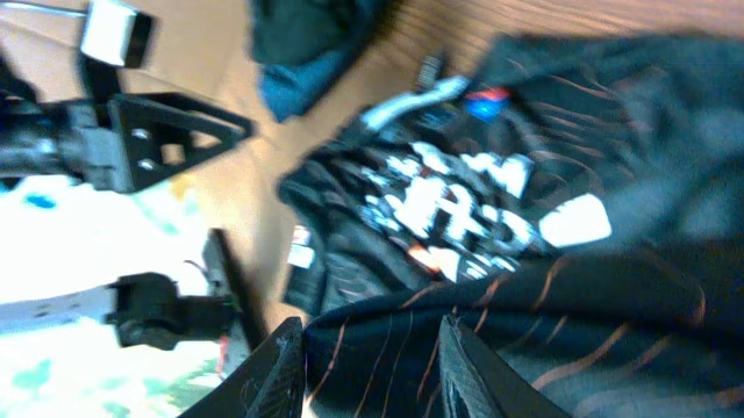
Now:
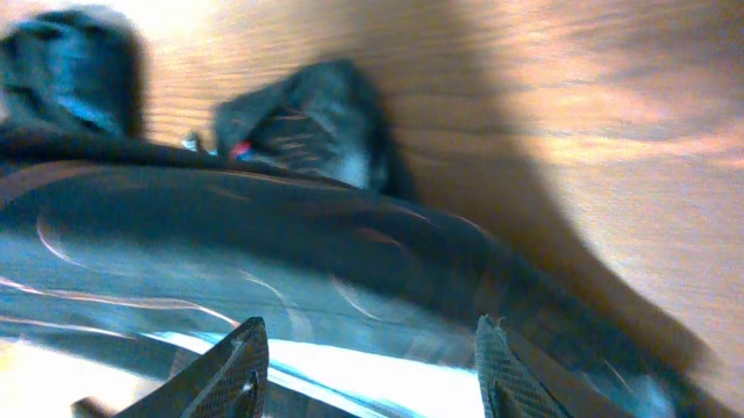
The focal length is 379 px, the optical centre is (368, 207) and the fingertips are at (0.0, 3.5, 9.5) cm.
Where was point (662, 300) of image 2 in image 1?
out of view
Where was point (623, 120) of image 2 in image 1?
out of view
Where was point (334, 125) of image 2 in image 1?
[653, 128]
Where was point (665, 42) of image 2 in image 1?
out of view
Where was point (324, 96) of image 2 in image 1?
[664, 82]
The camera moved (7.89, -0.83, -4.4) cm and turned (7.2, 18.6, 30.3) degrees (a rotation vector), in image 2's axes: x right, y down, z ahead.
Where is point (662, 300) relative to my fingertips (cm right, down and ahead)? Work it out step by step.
Match in image 1: out of view, so can't triangulate
Estimated depth ≈ 20.1 cm
Right of the camera ≈ 15.8 cm
Down from the camera ≈ 5.0 cm
From the fingertips = (right, down, depth) − fingertips = (15.8, 5.0, 20.1) − (0.0, 3.5, 9.5) = (15.8, 1.5, 10.6) cm
Between the fingers? no
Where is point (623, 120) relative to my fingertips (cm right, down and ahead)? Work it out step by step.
Match in image 1: out of view, so can't triangulate
Estimated depth ≈ 20.7 cm
Right of the camera ≈ 14.1 cm
Down from the camera ≈ -4.8 cm
From the fingertips = (right, down, depth) − fingertips = (14.1, -4.8, 20.7) − (0.0, 3.5, 9.5) = (14.1, -8.3, 11.2) cm
Between the fingers? no
